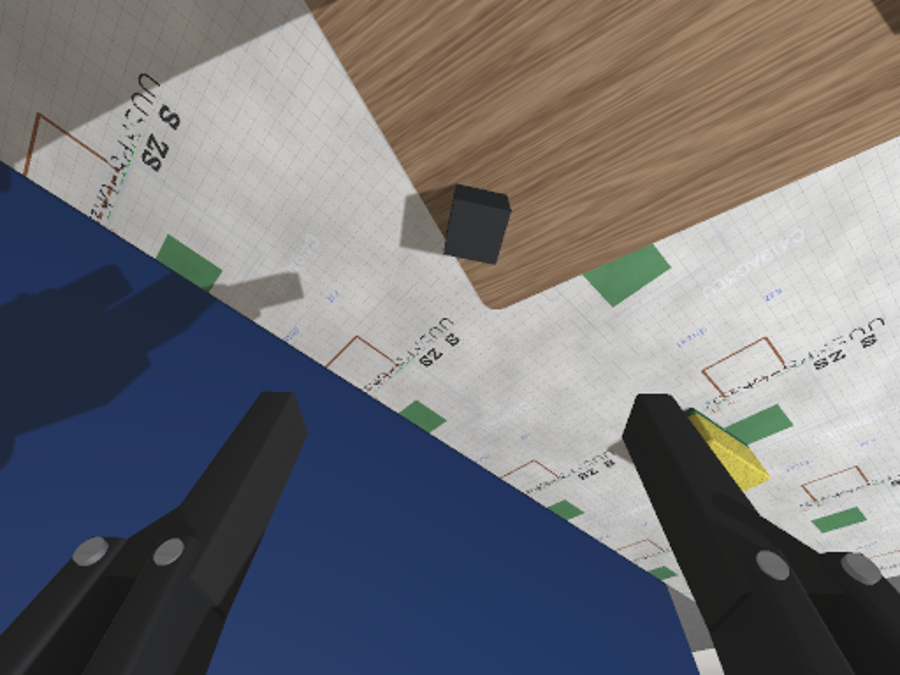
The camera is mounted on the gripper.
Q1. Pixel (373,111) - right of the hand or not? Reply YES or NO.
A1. NO.

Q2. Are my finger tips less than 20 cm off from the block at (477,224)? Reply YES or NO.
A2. YES.

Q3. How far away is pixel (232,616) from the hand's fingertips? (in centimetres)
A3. 25.2 cm.

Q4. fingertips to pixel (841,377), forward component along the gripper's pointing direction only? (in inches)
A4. 6.8 in.

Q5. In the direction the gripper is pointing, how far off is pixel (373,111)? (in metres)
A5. 0.171 m.

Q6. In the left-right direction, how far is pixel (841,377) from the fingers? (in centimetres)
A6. Right: 32.1 cm.

